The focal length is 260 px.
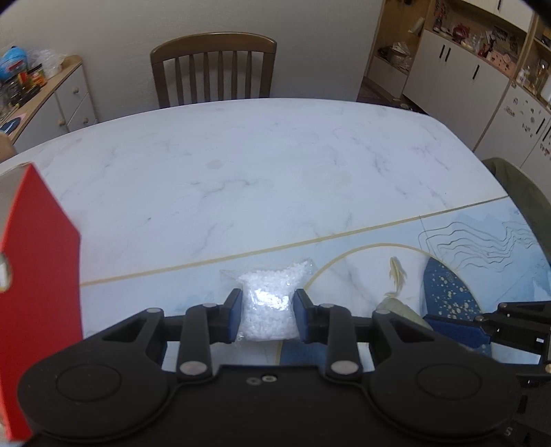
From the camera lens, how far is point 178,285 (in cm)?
20.9

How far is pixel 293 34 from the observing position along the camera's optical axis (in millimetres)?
815

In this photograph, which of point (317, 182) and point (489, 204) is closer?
point (317, 182)

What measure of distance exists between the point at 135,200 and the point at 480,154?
2.214 meters

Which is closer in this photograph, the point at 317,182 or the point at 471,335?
the point at 471,335

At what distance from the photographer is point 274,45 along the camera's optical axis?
27.99 inches

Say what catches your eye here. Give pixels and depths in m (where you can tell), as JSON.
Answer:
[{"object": "red box", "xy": [38, 292]}, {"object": "bag", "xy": [267, 303], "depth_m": 0.160}]

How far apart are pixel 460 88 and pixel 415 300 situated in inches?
86.61

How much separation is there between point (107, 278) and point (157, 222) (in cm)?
7.7

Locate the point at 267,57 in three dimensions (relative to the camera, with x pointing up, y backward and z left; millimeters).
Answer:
(633, -755, 10)

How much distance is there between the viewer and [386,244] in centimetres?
25.5

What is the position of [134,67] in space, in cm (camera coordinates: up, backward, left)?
(64.8, -73.4, 52.6)

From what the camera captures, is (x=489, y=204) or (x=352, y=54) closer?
(x=489, y=204)

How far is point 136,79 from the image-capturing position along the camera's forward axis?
77.8 centimetres

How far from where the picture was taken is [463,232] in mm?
279

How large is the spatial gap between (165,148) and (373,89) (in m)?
2.861

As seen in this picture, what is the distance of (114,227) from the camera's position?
0.773 feet

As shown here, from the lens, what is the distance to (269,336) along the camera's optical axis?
15.3cm
